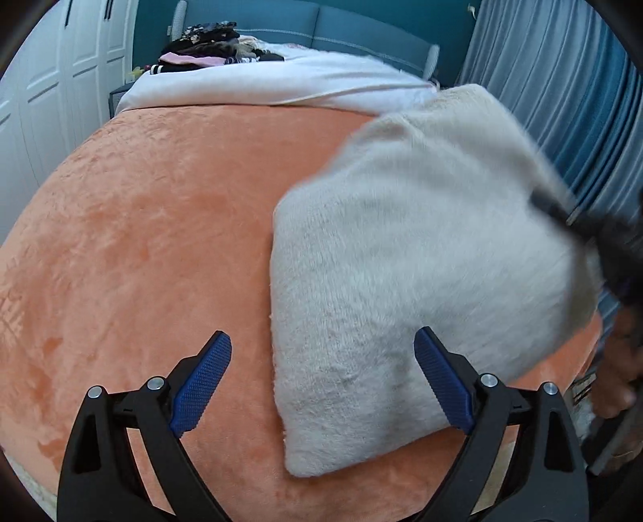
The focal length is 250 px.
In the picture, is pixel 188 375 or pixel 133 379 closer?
pixel 188 375

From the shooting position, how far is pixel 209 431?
0.543 feet

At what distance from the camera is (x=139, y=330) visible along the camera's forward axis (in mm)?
206

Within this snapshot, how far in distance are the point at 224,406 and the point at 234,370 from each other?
0.04 m

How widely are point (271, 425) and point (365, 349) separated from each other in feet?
0.42

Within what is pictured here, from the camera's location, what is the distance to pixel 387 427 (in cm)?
13.0

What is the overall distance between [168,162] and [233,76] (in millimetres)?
521

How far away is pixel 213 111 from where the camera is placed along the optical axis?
2.162ft

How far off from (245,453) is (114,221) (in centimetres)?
36.9

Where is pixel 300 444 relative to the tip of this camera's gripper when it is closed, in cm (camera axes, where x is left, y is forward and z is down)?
(1.4, 0.2, 8.8)

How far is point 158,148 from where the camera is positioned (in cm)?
44.5

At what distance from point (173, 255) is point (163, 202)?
4.87 inches

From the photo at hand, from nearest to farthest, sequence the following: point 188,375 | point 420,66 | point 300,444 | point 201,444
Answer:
1. point 188,375
2. point 300,444
3. point 201,444
4. point 420,66

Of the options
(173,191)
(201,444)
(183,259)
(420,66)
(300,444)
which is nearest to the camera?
(300,444)

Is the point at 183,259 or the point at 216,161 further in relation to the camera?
the point at 216,161

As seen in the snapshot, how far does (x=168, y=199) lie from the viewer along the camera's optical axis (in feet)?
1.13

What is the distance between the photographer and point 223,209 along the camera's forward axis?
1.164 ft

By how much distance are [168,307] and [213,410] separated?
123 millimetres

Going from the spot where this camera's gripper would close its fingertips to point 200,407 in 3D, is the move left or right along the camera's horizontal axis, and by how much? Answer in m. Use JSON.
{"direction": "left", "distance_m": 0.046}

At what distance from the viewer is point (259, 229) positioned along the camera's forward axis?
34.4 cm

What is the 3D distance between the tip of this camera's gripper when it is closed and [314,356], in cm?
2.9

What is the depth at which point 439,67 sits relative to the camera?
1.53 meters

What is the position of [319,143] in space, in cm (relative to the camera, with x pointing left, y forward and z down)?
(0.3, 59.7, -30.9)

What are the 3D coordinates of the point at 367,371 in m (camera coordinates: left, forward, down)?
(-0.028, 0.136, 0.066)

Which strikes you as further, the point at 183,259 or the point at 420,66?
the point at 420,66

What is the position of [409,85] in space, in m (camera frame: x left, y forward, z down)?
(-0.494, 1.057, -0.977)

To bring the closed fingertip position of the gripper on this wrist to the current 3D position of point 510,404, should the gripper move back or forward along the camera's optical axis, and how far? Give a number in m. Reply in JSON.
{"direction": "back", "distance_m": 0.081}
